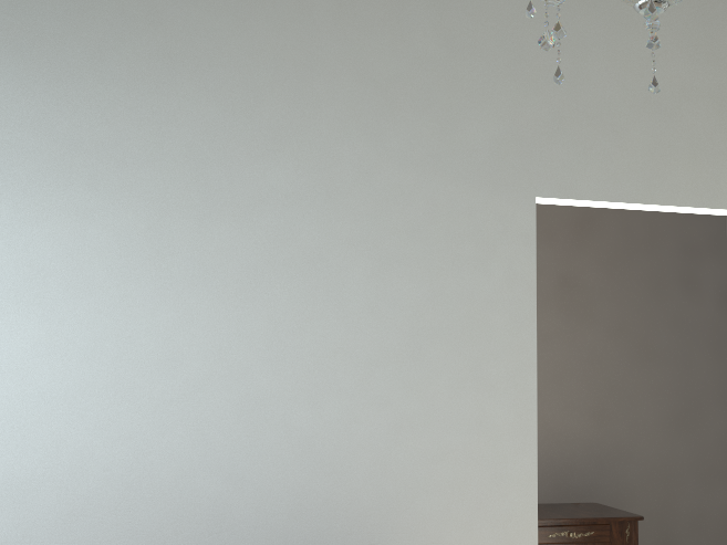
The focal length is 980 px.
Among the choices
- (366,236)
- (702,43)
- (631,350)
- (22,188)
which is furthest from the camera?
(631,350)

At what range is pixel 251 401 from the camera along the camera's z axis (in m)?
3.38

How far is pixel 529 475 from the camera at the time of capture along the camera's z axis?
3571mm

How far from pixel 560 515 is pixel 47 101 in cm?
308

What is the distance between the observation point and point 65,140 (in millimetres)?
3321

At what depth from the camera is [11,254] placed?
3249 millimetres

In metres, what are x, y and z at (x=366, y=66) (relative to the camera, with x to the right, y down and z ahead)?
(0.01, -0.76, 3.58)

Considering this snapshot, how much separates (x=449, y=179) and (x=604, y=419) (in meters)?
2.36

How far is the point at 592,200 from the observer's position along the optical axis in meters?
3.74

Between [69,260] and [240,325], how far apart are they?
604mm

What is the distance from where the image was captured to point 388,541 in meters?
3.44

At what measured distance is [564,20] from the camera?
3785mm

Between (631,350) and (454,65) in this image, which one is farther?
(631,350)

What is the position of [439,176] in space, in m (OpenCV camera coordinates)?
(0.28, -0.36, 3.61)

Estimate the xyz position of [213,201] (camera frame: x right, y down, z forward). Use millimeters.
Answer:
(-520, -246, 3411)

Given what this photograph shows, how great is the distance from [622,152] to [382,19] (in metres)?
1.07

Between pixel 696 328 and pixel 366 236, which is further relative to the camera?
pixel 696 328

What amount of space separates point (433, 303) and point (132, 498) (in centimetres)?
121

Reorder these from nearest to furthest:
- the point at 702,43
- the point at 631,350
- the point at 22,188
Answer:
the point at 22,188, the point at 702,43, the point at 631,350

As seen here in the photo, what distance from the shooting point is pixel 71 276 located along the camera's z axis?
10.8 feet

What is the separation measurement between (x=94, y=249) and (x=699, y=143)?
2354mm

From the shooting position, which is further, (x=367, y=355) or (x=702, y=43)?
(x=702, y=43)

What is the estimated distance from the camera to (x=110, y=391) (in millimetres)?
3276
